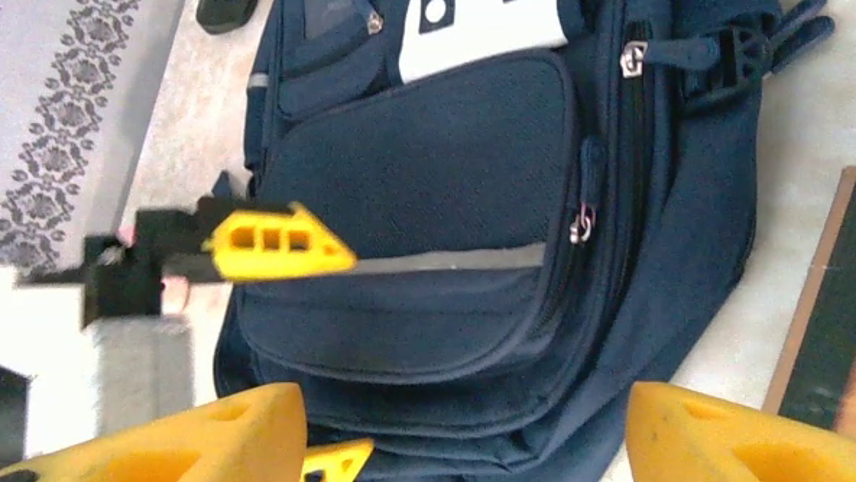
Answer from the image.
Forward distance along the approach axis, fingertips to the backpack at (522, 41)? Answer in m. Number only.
0.221
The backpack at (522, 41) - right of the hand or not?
Yes
